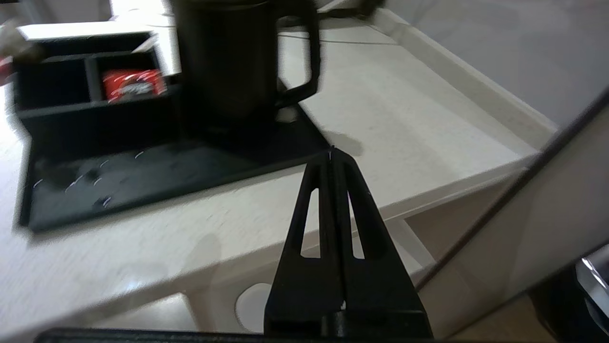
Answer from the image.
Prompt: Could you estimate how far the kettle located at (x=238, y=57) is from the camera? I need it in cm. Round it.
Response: In camera coordinates, the kettle located at (x=238, y=57) has a depth of 33 cm.

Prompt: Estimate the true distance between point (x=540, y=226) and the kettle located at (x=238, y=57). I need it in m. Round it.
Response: A straight line from point (x=540, y=226) to the kettle located at (x=238, y=57) would be 0.56 m long.

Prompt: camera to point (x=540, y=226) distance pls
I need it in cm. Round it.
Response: Measured from the camera, point (x=540, y=226) is 53 cm away.

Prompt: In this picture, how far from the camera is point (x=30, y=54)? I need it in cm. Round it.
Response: Relative to the camera, point (x=30, y=54) sits at a depth of 35 cm.

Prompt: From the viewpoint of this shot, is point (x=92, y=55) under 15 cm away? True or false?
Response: false

